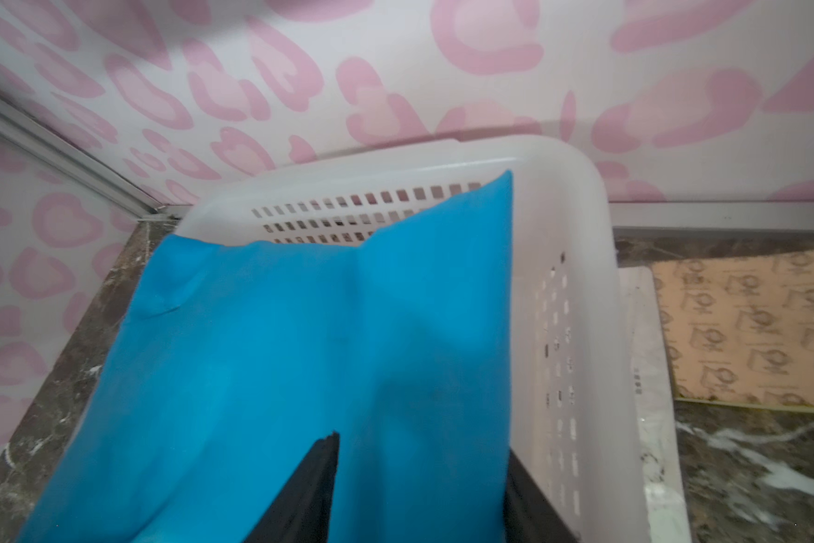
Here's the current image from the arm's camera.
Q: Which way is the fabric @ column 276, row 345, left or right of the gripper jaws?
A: Left.
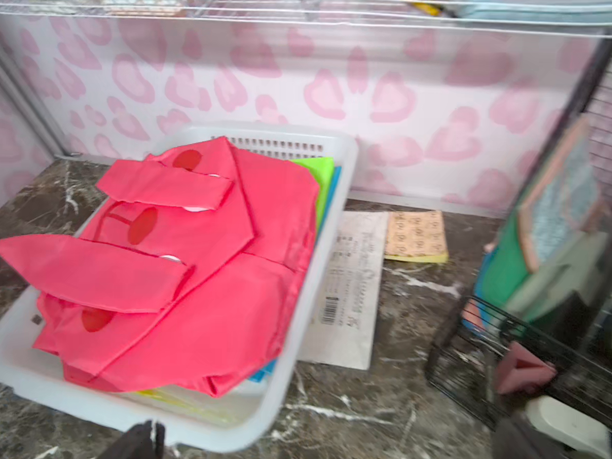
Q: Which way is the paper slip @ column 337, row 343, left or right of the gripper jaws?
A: Right.
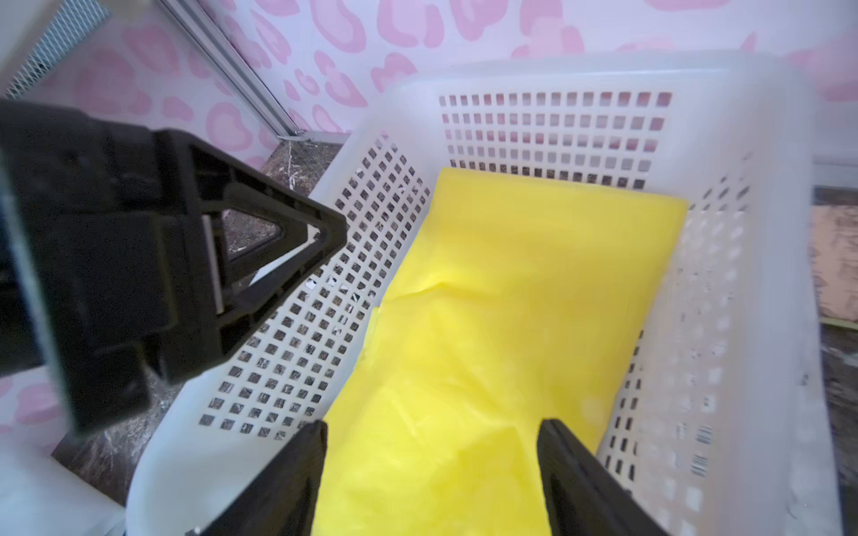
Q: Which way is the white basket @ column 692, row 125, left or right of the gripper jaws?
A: Right.
